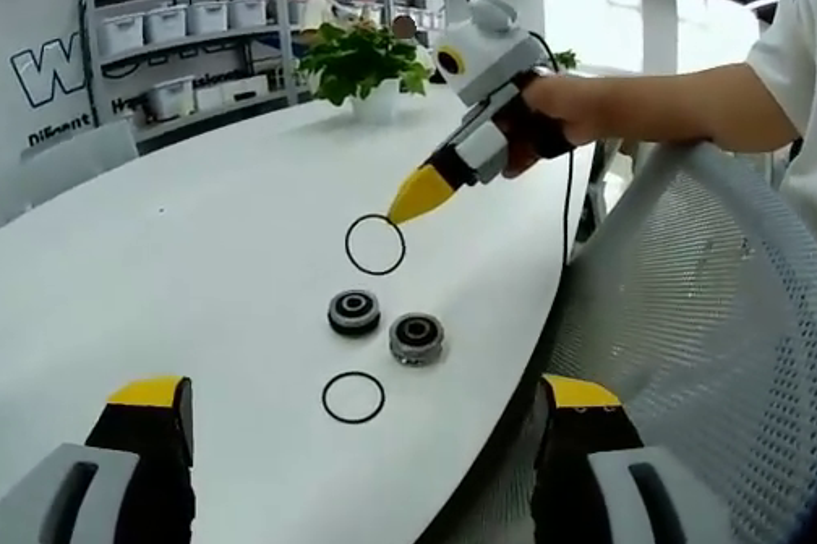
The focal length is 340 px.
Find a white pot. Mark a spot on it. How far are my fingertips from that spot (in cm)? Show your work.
Where the fingertips would meet: at (388, 386), depth: about 11.6 cm
White pot: at (375, 110), depth: about 92.6 cm
Ahead = object depth - fingertip depth = 92.6 - 11.6 = 81.0 cm
Right of the fingertips: about -1.3 cm
Down from the fingertips: about -38.4 cm
Distance = sqrt(ahead^2 + right^2 + down^2) = sqrt(81.0^2 + (-1.3)^2 + (-38.4)^2) = 89.7 cm
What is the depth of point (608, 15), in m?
3.538
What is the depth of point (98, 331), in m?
0.268
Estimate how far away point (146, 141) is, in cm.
205.7
